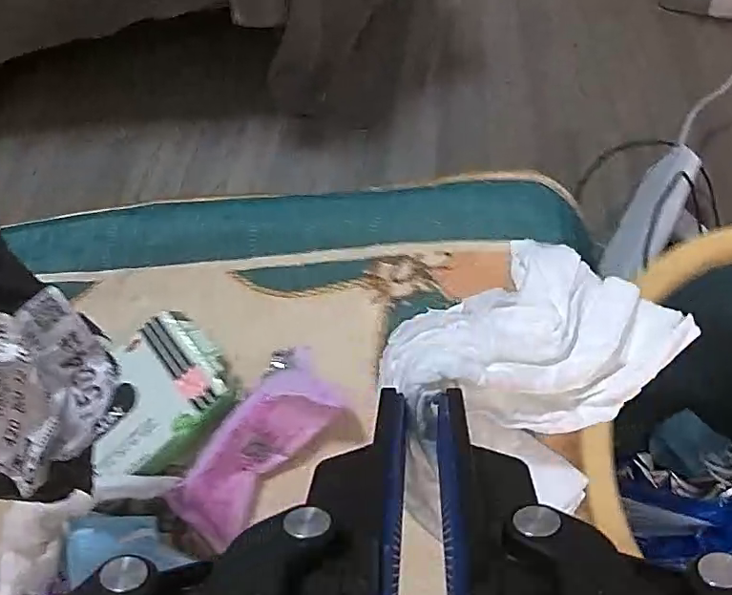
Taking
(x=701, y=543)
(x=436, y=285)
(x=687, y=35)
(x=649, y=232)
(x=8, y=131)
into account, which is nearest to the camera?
(x=436, y=285)

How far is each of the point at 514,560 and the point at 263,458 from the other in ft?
0.81

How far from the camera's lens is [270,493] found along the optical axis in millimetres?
304

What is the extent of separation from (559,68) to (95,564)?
0.80 metres

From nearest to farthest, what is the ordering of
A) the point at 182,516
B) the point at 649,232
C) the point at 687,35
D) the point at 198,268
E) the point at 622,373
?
the point at 622,373 → the point at 182,516 → the point at 198,268 → the point at 649,232 → the point at 687,35

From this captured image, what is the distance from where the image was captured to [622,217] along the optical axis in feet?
2.05

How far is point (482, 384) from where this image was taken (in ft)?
0.47

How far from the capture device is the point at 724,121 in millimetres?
676

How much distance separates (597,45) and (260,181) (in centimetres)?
53.6

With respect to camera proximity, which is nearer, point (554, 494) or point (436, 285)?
point (554, 494)

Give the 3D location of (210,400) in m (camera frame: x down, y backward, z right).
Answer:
(0.057, -0.315, -0.087)

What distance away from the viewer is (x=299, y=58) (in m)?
0.73

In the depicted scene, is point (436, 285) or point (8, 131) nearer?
point (436, 285)

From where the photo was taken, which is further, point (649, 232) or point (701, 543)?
point (649, 232)

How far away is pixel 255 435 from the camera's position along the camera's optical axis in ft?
0.98

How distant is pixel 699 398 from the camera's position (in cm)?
44.6

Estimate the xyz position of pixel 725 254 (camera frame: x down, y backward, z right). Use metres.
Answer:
(-0.024, -0.299, 0.211)

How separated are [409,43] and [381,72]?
0.08 metres

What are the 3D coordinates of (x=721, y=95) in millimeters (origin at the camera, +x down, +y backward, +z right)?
(-291, -700, 511)

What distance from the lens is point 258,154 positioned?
2.459 ft

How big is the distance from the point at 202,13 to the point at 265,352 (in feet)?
2.76

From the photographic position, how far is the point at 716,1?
30.16 inches

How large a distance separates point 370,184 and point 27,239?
40.9 centimetres
